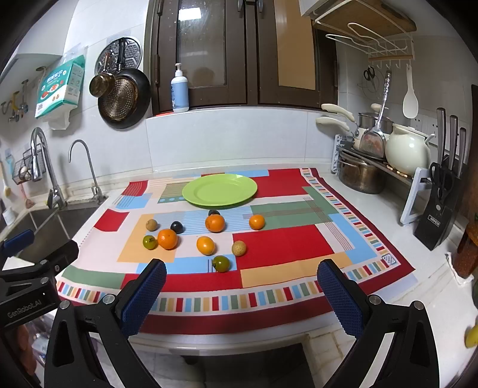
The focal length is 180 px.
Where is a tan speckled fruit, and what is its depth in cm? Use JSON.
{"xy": [239, 248], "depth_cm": 30.6}
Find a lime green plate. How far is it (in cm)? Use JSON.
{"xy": [218, 189], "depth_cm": 55.0}
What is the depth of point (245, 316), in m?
0.212
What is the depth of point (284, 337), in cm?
18.0
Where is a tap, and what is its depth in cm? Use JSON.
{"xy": [98, 197], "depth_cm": 52.5}
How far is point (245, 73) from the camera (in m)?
0.546
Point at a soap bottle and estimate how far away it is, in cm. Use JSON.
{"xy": [179, 96], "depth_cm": 51.2}
